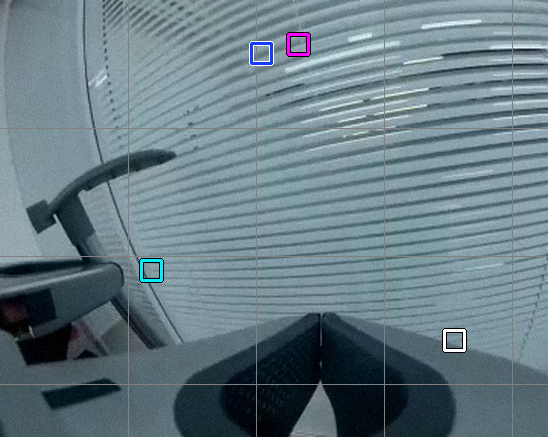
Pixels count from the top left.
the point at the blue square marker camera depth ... 27.7 cm.
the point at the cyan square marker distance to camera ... 56.4 cm.
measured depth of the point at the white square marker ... 31.1 cm.
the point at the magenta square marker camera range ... 25.3 cm.
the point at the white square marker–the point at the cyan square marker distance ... 68.8 cm.
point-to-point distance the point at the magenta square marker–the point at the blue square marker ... 5.3 cm.
